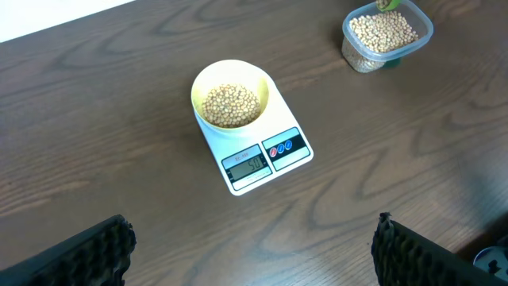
Operator: Along the approach vector, what's the offset from the TCP to the yellow bowl seen at <228, 71>? Reply in plain English.
Robot: That'd be 35.2 centimeters.
Operator: Do you know how far the fingertips are from the scale seen at <262, 149>? Reply in plain English.
Robot: My estimate: 33.0 centimeters.
Operator: Figure out whether the yellow bowl seen at <228, 71> lies left or right of the hand. Reply in plain English.
Robot: Should be left.
